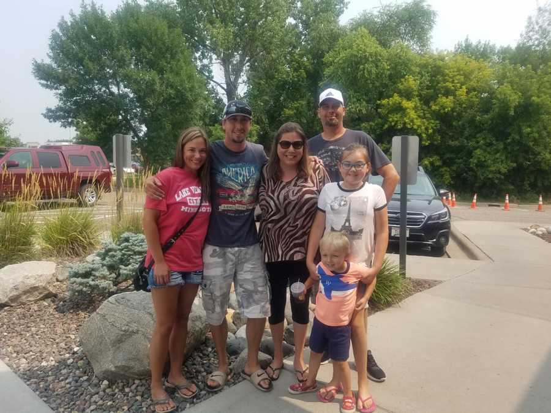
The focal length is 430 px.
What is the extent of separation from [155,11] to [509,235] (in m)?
25.4

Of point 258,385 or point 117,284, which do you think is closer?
point 258,385

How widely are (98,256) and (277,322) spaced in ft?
8.00

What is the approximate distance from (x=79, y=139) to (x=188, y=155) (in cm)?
5063

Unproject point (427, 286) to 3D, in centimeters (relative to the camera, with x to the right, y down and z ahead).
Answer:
(194, 102, 545)

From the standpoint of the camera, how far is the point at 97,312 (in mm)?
3244

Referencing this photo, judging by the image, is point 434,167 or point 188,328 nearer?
point 188,328

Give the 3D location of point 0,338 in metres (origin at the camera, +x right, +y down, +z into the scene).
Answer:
(-2.38, 1.15, 3.71)

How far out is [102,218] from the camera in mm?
6586

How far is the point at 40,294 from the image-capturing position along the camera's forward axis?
4.39m

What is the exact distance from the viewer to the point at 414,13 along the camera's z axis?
2936cm

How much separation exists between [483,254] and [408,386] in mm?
5421

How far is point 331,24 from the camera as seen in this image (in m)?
29.2

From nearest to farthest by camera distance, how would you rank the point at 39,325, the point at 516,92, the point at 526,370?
the point at 526,370 → the point at 39,325 → the point at 516,92

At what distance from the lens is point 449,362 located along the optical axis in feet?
10.8

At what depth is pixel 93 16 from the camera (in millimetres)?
23328

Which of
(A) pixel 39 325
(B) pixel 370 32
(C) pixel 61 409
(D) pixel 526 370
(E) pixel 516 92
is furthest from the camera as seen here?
(B) pixel 370 32

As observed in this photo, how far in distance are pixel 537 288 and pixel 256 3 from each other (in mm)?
26263

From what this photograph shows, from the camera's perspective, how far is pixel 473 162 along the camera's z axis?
22.9 meters

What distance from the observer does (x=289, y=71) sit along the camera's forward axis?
29062 mm

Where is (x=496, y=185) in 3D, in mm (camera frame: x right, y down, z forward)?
(12127, -1144, 23453)

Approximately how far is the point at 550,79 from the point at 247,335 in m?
25.6

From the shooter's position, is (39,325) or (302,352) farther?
(39,325)
